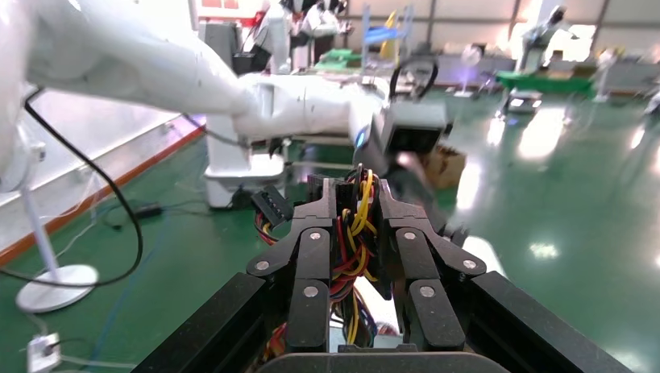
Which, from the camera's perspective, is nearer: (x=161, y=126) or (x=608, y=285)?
(x=608, y=285)

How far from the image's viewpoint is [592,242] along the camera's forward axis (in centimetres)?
250.3

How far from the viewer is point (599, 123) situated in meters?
5.039

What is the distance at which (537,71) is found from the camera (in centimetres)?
535.7

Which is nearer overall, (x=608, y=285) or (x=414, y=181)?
(x=414, y=181)

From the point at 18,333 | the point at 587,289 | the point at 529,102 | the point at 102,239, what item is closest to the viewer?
the point at 18,333

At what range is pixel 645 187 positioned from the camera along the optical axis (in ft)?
10.686

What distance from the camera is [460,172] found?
3.162 m

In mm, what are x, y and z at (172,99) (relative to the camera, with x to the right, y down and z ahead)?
(-201, -111, 450)

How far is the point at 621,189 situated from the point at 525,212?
3.831 ft

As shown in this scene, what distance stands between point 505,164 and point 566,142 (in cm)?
129.0

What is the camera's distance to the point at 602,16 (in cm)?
605.0

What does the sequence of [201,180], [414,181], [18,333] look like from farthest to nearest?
[201,180], [18,333], [414,181]

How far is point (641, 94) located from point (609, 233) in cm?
541.9

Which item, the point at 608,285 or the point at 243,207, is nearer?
the point at 608,285

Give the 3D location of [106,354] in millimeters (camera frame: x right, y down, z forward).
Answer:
(-1055, 797, 1646)

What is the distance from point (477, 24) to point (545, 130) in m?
3.048

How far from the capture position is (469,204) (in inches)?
117.29

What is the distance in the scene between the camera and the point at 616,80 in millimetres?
6223

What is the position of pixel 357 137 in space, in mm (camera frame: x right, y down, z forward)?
(37, -67, 479)

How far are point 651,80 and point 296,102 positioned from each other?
26.626ft

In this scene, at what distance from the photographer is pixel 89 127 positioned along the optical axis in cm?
274.4

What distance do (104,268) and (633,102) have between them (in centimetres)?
811.7
